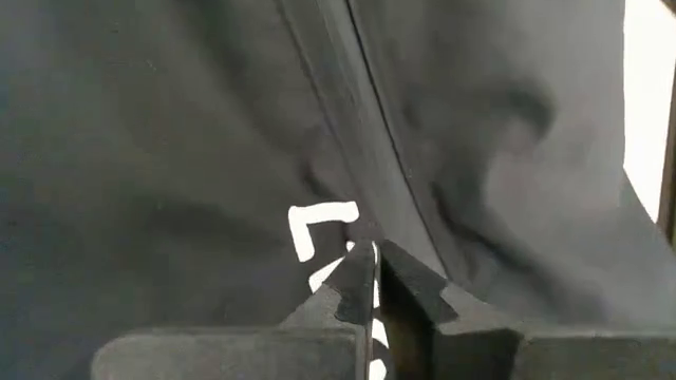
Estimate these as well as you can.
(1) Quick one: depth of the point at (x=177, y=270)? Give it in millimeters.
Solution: Estimated at 156 millimeters.
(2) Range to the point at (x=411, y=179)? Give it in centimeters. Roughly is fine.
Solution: 19 centimeters.
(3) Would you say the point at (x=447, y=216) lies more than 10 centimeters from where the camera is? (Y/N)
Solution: Y.
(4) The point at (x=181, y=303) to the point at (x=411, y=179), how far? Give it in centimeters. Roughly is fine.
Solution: It's about 13 centimeters.
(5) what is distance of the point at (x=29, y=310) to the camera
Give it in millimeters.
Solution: I'd say 133 millimeters.
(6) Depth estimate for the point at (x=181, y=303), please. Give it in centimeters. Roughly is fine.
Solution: The point at (x=181, y=303) sits about 16 centimeters away.
